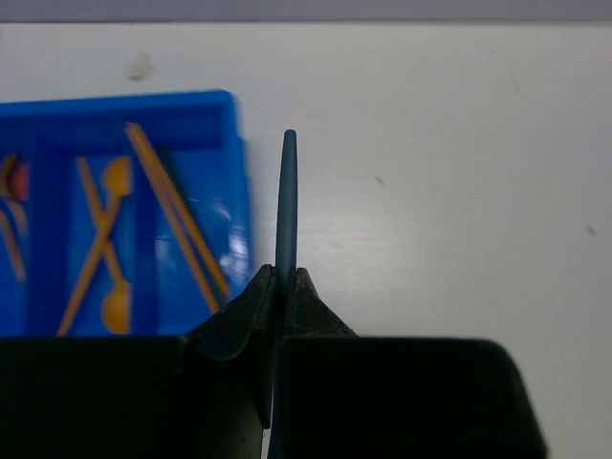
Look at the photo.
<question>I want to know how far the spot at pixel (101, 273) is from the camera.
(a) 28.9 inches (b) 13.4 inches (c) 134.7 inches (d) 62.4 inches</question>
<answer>(b) 13.4 inches</answer>
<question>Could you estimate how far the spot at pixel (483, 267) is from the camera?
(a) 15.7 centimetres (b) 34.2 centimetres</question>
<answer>(b) 34.2 centimetres</answer>
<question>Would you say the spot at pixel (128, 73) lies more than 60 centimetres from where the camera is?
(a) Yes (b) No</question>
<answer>(b) No</answer>
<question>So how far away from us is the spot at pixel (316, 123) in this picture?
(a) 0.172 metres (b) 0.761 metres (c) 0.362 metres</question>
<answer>(c) 0.362 metres</answer>
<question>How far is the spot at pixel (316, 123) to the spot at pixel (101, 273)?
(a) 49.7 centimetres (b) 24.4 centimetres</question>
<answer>(b) 24.4 centimetres</answer>
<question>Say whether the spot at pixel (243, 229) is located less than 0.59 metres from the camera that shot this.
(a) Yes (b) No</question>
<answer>(a) Yes</answer>
